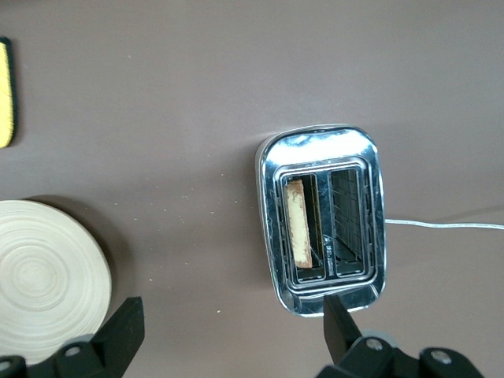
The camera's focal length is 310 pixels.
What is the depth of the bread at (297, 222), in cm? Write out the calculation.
True size ≈ 11.8 cm
Endpoints: (292, 180), (303, 268)
Size in the image = sqrt((303 - 292)^2 + (268 - 180)^2) = 89 px
Distance from the camera = focal length * true size / size in the image = 310 * 11.8 / 89 = 41.1 cm
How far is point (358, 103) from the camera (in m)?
0.54
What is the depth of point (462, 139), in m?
0.56
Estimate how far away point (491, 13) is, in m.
0.53
